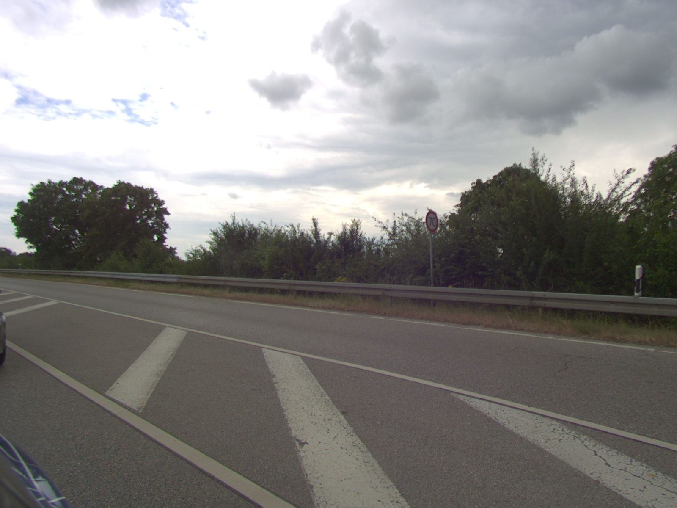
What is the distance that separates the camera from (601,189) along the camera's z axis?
1085cm

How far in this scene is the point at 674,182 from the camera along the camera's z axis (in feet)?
81.0

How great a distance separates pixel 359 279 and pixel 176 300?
6786 millimetres

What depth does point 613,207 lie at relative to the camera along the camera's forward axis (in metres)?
11.0

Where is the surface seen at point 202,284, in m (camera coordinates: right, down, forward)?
(-5.79, 1.27, 18.26)

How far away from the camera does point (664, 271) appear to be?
837 cm

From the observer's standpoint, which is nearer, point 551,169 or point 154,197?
point 551,169

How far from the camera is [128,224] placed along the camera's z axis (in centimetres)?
3887

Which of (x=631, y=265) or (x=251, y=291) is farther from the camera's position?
(x=251, y=291)

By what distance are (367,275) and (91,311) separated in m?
8.41

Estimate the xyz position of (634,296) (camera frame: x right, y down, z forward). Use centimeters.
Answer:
(645, 91, 892)

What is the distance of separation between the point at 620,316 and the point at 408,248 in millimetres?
5595

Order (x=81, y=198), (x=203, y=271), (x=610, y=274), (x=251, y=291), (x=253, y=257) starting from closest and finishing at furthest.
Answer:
1. (x=610, y=274)
2. (x=251, y=291)
3. (x=253, y=257)
4. (x=203, y=271)
5. (x=81, y=198)

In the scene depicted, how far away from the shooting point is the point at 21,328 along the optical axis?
31.1 feet

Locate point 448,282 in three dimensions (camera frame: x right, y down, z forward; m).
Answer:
(3.08, 0.77, 11.63)

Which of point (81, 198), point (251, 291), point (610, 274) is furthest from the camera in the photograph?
point (81, 198)

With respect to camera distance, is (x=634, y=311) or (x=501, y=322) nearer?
(x=634, y=311)

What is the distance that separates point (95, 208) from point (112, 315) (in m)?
32.6

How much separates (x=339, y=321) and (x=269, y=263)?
24.7ft

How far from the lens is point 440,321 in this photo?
9.51m

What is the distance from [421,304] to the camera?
1226 cm

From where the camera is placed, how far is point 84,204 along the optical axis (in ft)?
129

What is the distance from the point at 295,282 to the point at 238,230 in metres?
7.34
